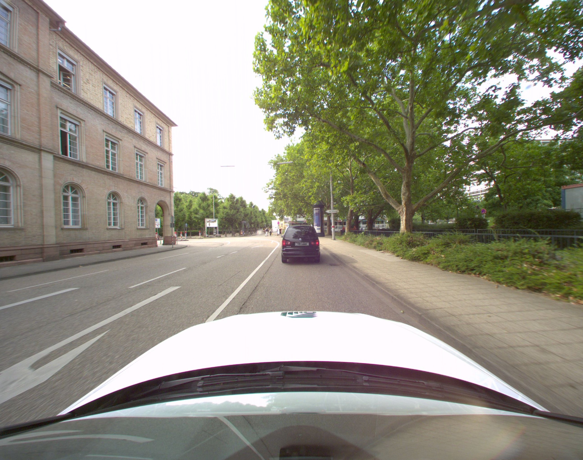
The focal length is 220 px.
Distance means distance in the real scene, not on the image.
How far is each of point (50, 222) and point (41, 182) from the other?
2.08 meters

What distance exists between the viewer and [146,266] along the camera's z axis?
9.31m

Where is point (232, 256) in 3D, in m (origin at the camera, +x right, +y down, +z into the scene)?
(-3.53, 1.54, 12.24)

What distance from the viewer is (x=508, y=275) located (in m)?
4.67

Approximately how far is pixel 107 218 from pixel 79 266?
6.73 meters

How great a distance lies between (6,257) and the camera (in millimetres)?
10225

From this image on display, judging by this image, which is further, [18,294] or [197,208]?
[197,208]

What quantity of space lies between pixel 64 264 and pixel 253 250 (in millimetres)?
9771

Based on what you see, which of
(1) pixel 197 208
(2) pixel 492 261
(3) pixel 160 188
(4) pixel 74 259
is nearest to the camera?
(2) pixel 492 261

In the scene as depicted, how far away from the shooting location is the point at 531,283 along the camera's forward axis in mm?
4366

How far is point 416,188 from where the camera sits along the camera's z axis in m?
18.1

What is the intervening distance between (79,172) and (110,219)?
3.85 metres

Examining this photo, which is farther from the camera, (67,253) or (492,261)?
(67,253)

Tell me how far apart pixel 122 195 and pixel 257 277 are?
55.2 ft

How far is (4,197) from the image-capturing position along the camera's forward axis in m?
10.5

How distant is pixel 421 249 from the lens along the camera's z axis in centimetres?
814

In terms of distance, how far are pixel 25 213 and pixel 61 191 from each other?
2.45 m

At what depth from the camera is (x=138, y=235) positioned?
1906 centimetres

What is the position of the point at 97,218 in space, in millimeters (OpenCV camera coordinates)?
(-13696, -688, 15052)

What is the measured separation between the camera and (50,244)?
11770 mm

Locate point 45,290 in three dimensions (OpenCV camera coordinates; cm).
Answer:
(-643, 158, 562)

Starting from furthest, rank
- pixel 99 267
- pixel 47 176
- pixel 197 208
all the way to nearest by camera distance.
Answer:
1. pixel 197 208
2. pixel 47 176
3. pixel 99 267
